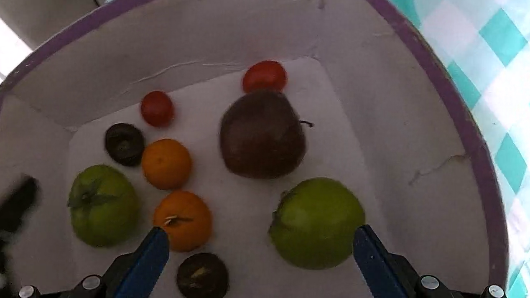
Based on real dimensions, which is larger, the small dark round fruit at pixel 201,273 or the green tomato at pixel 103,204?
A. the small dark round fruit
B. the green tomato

B. the green tomato

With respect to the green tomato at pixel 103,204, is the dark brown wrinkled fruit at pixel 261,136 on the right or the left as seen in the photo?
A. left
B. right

B. right

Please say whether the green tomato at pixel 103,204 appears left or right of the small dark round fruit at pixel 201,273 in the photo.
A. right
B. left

B. left

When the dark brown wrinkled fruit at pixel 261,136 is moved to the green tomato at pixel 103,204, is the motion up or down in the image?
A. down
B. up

A. down

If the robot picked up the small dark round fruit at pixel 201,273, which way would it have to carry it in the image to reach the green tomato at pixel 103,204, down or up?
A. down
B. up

B. up

